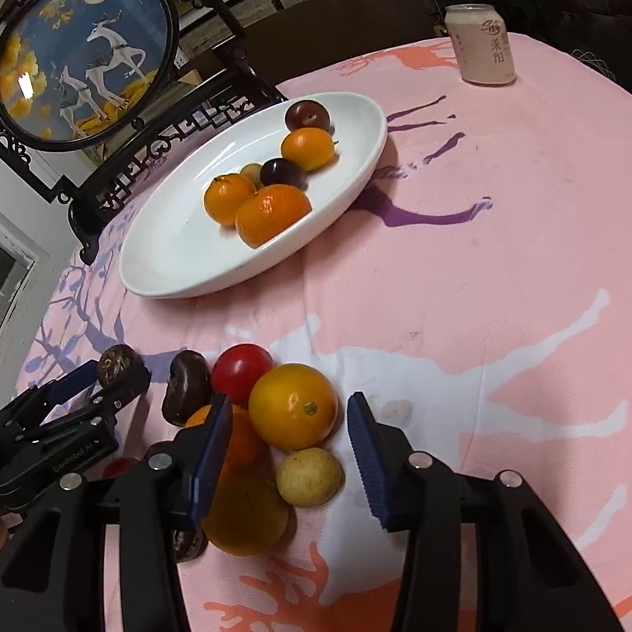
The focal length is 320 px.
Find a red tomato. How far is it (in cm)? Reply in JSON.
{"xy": [242, 373], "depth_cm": 14.1}
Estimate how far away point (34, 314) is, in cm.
97.0
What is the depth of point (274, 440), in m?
0.120
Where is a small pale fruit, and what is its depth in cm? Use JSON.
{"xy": [308, 476], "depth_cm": 10.6}
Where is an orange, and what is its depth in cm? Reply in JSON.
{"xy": [245, 511], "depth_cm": 10.1}
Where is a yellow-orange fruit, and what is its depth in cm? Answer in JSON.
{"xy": [293, 406], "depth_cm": 11.2}
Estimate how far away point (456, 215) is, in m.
0.153
